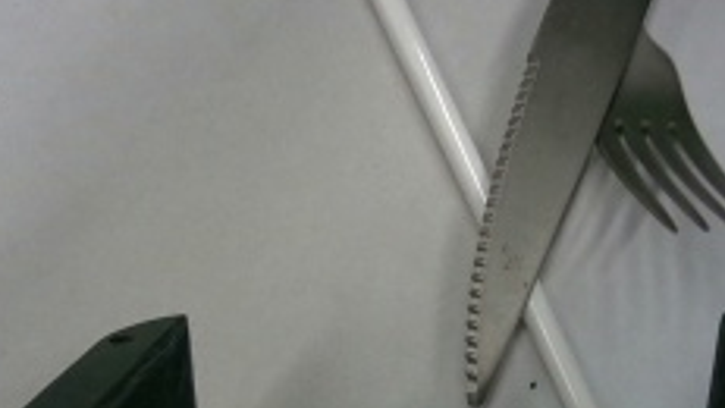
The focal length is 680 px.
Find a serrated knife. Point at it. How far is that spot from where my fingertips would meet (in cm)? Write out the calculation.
Where the fingertips would meet: at (456, 350), depth ≈ 11.4 cm
Serrated knife: at (591, 26), depth ≈ 14.4 cm
Forward = object depth − fingertip depth = 14.4 − 11.4 = 3.0 cm
Right of the fingertips ≈ 3.1 cm
Down from the fingertips ≈ -6.7 cm
Total distance = √(forward² + right² + down²) = √(3.0² + 3.1² + (-6.7)²) = 8.0 cm
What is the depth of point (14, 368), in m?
0.126
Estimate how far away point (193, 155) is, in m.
0.140
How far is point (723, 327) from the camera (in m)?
0.092
